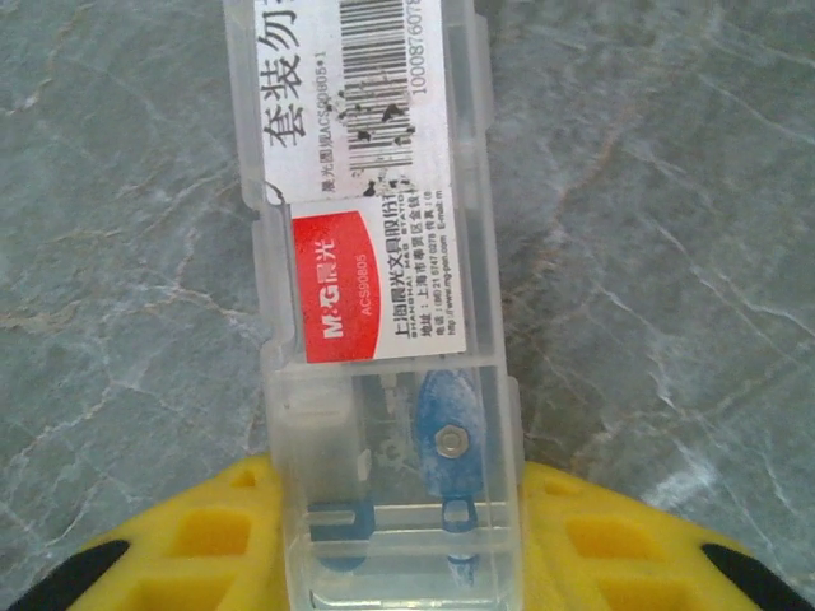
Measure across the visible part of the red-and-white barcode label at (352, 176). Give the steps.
Real span ≈ 2.8 cm
Edge pixels: (266, 183), (451, 170)
Span in pixels = sqrt((451 - 266)^2 + (183 - 170)^2) = 185 px
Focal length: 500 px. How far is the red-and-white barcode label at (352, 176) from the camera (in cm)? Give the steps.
Depth = focal length * real span / span in pixels = 500 * 2.8 / 185 = 7.6 cm
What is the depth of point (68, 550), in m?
0.11
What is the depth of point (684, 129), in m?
0.09
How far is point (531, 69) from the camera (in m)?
0.09
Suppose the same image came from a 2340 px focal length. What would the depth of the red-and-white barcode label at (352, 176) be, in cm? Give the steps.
Depth = focal length * real span / span in pixels = 2340 * 2.8 / 185 = 35.4 cm
